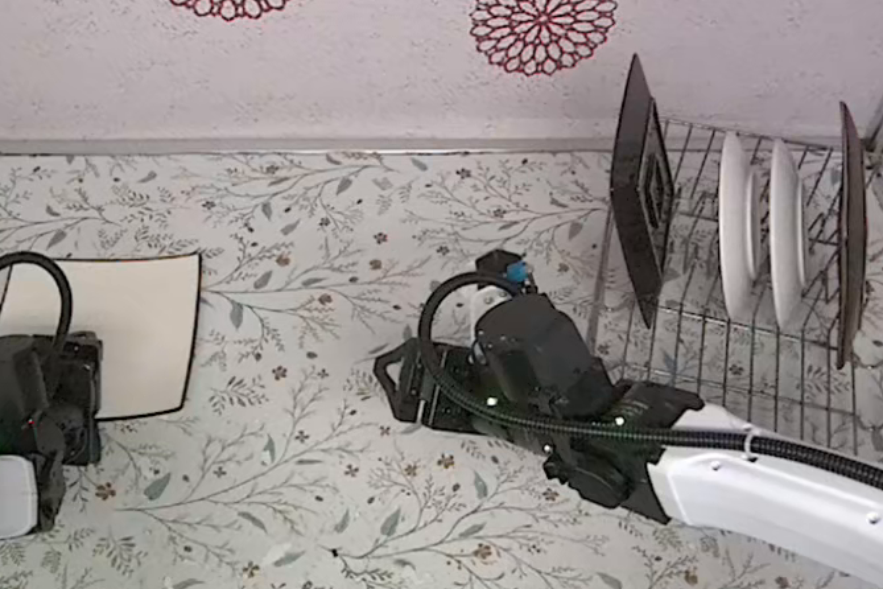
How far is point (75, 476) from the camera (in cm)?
95.6
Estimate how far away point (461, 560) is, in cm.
90.5
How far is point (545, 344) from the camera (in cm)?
64.3
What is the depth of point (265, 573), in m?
0.899
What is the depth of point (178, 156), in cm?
122.8
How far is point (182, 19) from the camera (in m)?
1.133
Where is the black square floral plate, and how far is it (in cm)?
(642, 182), 92.9 cm
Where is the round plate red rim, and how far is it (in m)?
(788, 194), 0.982 m
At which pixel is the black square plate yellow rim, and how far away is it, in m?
(854, 182), 0.931 m
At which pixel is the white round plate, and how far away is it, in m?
(738, 190), 0.982 m
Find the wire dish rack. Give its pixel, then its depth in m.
(809, 289), 1.013 m
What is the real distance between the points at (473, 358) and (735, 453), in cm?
24.2
